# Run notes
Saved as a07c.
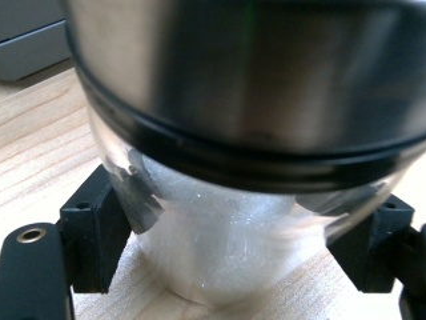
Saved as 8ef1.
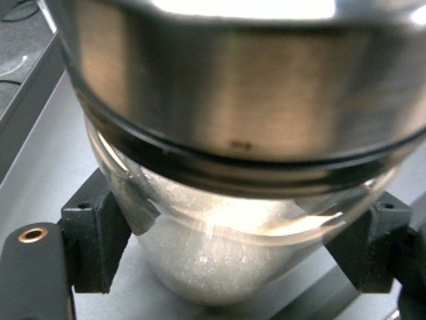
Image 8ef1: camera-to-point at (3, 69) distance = 59.3 in
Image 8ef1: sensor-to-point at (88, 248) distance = 2.7 in
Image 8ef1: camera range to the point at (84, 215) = 2.6 in
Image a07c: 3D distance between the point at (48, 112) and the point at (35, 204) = 2.1 in
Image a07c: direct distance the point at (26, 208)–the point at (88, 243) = 3.0 in
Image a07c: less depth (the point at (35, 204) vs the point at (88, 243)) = the point at (88, 243)
